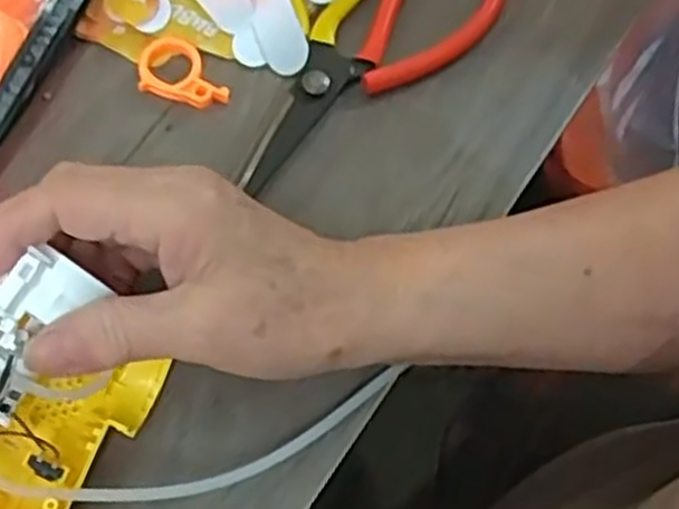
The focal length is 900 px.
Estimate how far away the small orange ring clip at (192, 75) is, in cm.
35.4
